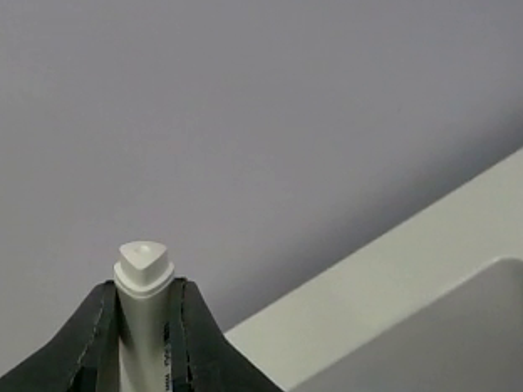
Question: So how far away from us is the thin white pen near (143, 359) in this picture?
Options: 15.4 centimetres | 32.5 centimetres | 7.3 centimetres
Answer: 15.4 centimetres

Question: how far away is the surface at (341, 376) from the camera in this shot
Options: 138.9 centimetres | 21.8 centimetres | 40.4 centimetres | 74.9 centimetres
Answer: 21.8 centimetres

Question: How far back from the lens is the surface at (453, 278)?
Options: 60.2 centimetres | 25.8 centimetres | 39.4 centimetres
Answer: 39.4 centimetres

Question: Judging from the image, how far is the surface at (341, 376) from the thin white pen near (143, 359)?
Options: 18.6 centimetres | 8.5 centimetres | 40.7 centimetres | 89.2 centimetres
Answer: 8.5 centimetres

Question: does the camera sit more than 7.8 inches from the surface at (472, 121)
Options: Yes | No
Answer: Yes

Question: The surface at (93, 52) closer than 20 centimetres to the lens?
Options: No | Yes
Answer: No

